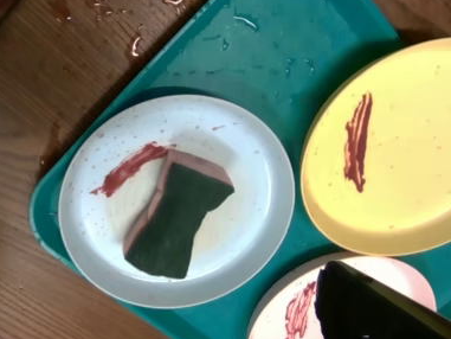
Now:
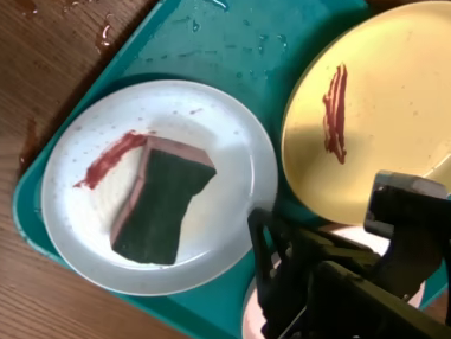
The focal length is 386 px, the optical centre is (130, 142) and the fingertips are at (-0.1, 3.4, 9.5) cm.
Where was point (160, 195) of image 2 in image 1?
[176, 208]
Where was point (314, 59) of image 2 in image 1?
[341, 86]
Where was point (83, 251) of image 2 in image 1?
[95, 258]
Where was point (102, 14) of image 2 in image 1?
[134, 26]
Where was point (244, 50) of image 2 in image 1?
[271, 71]
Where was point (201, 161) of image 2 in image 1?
[220, 178]
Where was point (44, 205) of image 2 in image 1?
[60, 209]
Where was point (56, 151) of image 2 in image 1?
[77, 156]
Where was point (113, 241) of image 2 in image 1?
[126, 250]
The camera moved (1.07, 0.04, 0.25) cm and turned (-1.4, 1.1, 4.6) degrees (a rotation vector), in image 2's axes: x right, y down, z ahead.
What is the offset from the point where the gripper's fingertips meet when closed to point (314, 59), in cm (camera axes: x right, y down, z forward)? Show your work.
In image 1: (341, 86)
Lens distortion: small
Without the rotation = (341, 86) rotated by (1.4, -1.1, -4.6) degrees = (327, 61)
Disparity in x = 327 - 314 = 13 px
Pixels from centre = 327 - 130 = 197 px
Depth = (focal length · move right - pixels from centre · move ahead) / disparity = (386 · 1.07 - 197 · 0.25) / 13 = (413.02 - 49.25) / 13 = 363.77 / 13 = 28.0 cm
Right of the camera ≈ 13.5 cm
Down from the camera ≈ -6.1 cm
Offset = (right, down, depth) - fingertips = (13.5, -6.1, 28.0) - (-0.1, 3.4, 9.5) = (13.6, -9.5, 18.5) cm
Between the fingers? no
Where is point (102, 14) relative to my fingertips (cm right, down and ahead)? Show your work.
In image 1: (134, 26)
Lens distortion: small
Without the rotation = (134, 26) rotated by (1.4, -1.1, -4.6) degrees = (117, 16)
Disparity in x = 117 - 102 = 15 px
Pixels from centre = 117 - 130 = -13 px
Depth = (focal length · move right - pixels from centre · move ahead) / disparity = (386 · 1.07 - (-13) · 0.25) / 15 = (413.02 - (-3.25)) / 15 = 416.27 / 15 = 27.8 cm
Right of the camera = (x - centre x) · depth / focal length = (102 - 130) · 27.8 / 386 = -2.0 cm
Down from the camera = (y - centre y) · depth / focal length = (14 - 142) · 27.8 / 386 = -9.2 cm
Offset = (right, down, depth) - fingertips = (-2.0, -9.2, 27.8) - (-0.1, 3.4, 9.5) = (-1.9, -12.6, 18.3) cm
Between the fingers? no
